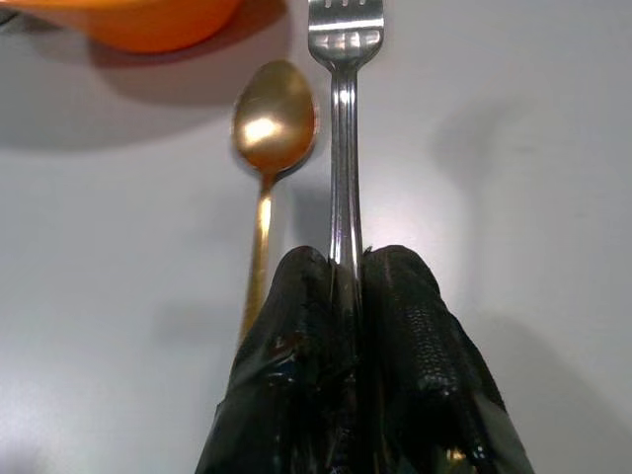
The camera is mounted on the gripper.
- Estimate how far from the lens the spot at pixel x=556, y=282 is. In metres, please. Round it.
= 0.14
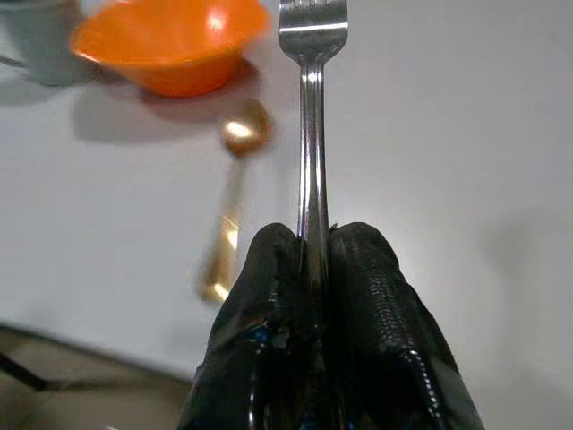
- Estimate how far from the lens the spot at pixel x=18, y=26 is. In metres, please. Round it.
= 0.33
